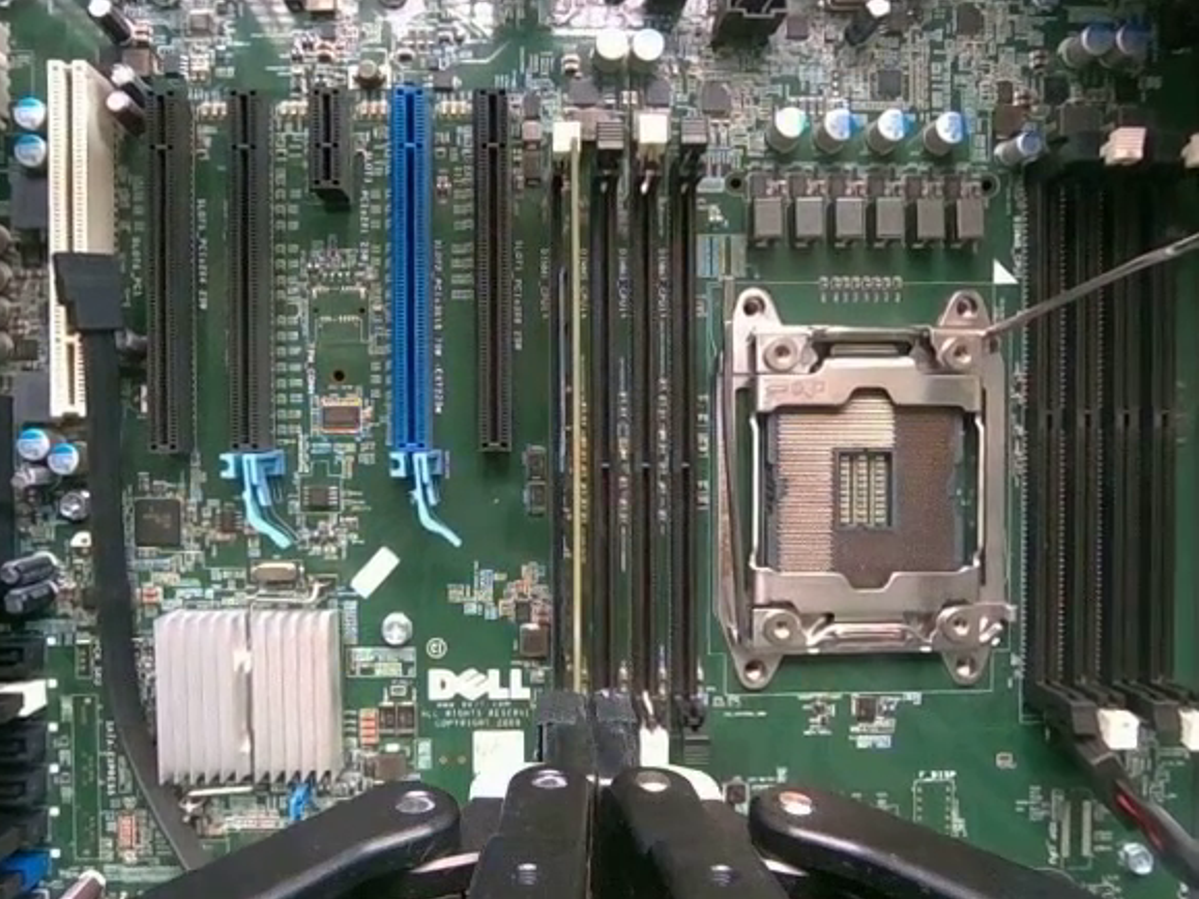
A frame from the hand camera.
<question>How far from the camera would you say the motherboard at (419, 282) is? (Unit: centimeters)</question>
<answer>19.9</answer>
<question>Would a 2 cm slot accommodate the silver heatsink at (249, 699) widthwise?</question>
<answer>no</answer>
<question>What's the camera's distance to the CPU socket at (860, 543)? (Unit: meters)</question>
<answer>0.210</answer>
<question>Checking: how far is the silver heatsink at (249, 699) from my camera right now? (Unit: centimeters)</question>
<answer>20.3</answer>
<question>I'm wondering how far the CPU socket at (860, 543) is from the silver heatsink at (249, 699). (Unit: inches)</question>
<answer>6.3</answer>
